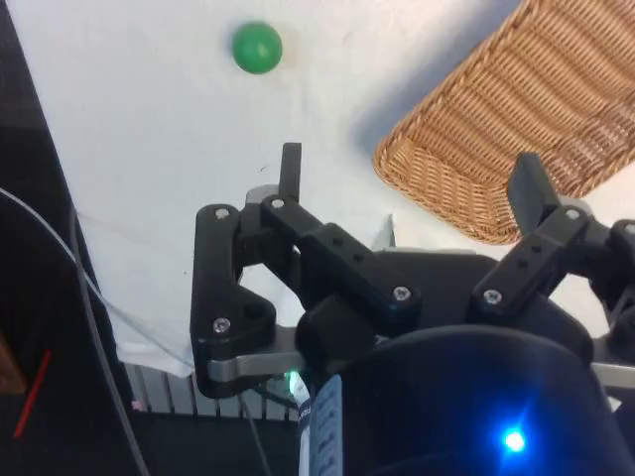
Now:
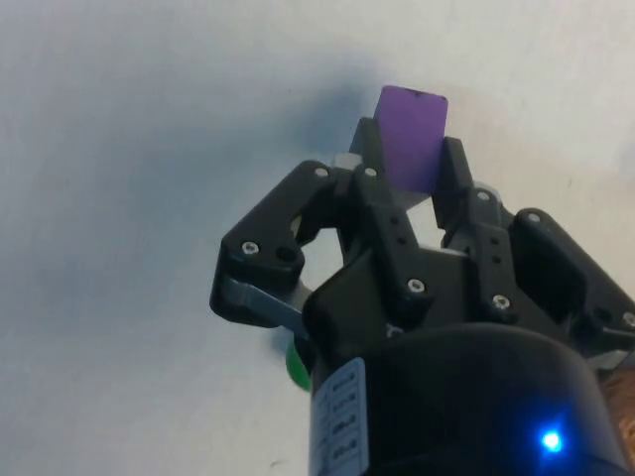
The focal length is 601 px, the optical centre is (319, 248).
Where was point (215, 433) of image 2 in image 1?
[212, 143]
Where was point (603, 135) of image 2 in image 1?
out of view
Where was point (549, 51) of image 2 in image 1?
out of view
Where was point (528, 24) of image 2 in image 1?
out of view
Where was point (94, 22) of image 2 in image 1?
out of view
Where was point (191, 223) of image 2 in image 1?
out of view
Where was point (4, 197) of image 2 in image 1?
out of view
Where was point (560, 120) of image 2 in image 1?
out of view
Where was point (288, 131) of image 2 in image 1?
out of view
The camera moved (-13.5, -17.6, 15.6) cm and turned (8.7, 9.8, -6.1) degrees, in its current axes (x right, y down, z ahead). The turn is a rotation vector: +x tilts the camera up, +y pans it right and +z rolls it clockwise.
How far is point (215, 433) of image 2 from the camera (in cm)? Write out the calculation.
Same point in image 1: (212, 143)
Lens distortion: small
Without the rotation = (212, 143) rotated by (-8.7, -9.8, 6.1) degrees = (112, 216)
Disparity in y = 216 - 433 = -217 px
Pixels from centre = 216 - 248 = -32 px
Depth = (focal length * move down - pixels from centre * move ahead) / disparity = (601 * (-17.6) - (-32) * 15.6) / (-217) = (-10577.6 - (-499.2)) / (-217) = -10078.4 / (-217) = 46.4 cm
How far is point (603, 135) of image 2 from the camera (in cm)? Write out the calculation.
Same point in image 1: out of view, so can't triangulate
Depth by eye: about 31.3 cm
